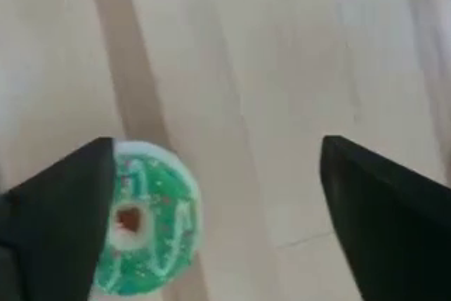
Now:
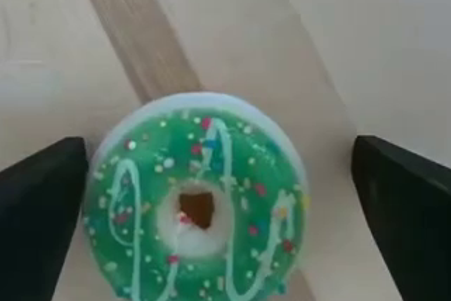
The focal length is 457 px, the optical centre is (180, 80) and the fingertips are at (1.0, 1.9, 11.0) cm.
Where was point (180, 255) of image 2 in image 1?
[122, 250]
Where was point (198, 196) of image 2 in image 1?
[129, 211]
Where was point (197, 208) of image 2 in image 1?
[129, 219]
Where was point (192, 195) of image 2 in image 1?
[125, 210]
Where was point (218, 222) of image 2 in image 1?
[143, 225]
